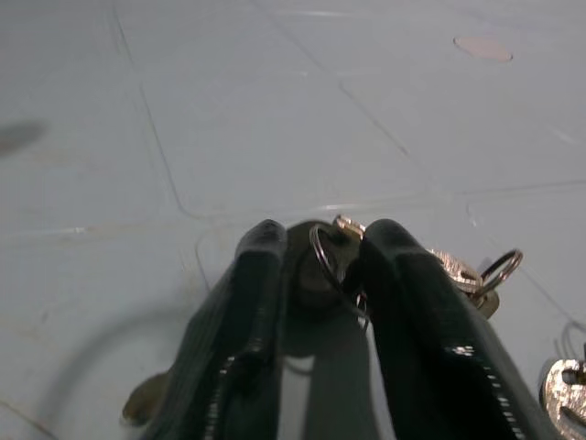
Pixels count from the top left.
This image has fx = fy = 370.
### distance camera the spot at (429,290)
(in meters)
About 0.067 m.

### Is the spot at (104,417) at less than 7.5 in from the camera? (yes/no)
yes

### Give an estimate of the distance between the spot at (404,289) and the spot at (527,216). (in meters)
About 0.116 m apart.

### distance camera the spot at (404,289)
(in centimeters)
Around 7.0 cm.

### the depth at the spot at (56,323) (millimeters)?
Close to 99 mm.

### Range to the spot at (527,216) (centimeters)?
Its depth is about 15.5 cm.

